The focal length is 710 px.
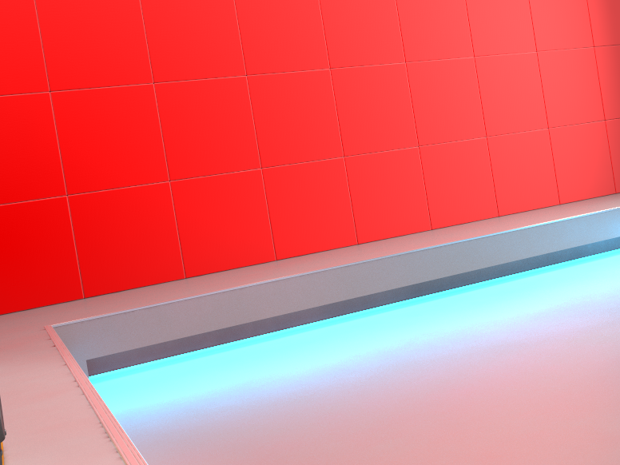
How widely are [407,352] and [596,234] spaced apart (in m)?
1.75

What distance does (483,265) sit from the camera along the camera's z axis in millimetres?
3367

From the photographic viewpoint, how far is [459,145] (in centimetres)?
429

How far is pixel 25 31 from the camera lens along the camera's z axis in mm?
3293

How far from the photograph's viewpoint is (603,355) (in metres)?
2.01

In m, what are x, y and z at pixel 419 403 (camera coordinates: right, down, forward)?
(0.28, 0.44, 1.84)

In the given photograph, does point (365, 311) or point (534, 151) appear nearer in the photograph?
point (365, 311)

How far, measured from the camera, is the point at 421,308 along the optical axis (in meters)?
3.15

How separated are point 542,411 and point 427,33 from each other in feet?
9.95

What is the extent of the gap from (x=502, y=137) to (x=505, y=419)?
3.07 m

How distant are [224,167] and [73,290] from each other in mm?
965

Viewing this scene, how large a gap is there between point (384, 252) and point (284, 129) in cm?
96

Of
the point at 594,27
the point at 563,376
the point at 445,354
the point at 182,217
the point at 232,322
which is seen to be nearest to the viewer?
the point at 563,376

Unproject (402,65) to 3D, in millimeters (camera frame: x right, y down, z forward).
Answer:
(541, -978, 4133)

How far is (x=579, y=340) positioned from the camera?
2.20 meters

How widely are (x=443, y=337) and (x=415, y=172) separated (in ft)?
5.88

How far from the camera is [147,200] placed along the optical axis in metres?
3.52

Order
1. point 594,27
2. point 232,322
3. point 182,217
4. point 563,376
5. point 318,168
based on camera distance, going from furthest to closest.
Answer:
1. point 594,27
2. point 318,168
3. point 182,217
4. point 232,322
5. point 563,376

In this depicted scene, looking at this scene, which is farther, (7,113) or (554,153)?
(554,153)

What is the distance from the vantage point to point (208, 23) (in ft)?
12.0

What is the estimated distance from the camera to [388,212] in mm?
4078

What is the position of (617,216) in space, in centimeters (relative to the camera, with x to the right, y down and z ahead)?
(160, -9, 372)

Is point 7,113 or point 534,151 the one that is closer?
point 7,113
